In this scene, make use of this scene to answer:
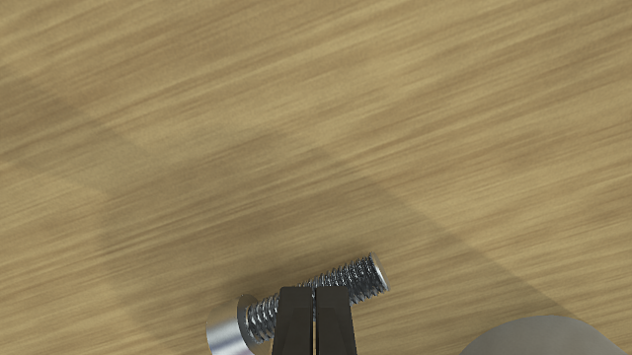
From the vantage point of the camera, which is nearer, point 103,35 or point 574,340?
point 103,35

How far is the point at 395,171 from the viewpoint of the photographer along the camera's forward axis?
9.7cm

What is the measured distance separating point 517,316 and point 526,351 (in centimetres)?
1.4

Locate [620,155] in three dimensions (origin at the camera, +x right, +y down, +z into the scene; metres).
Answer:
(0.082, -0.006, 0.096)

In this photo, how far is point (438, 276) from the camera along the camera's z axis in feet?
0.36

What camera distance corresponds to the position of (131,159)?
0.10 metres

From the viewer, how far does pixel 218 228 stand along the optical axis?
0.10 meters

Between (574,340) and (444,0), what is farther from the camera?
(574,340)

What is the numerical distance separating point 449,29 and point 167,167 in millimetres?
80

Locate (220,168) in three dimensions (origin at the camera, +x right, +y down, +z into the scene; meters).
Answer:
(-0.026, -0.003, 0.097)

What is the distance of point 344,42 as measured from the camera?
0.09 meters

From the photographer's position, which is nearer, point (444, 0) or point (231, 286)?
point (444, 0)

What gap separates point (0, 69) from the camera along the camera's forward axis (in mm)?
87

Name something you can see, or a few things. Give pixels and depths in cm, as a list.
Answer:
- bolt [257,319]: 10.1 cm

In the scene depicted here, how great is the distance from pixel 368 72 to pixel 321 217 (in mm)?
42

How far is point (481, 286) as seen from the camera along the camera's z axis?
112 millimetres

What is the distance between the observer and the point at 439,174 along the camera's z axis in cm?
9.8

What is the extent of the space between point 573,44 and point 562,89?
0.034ft
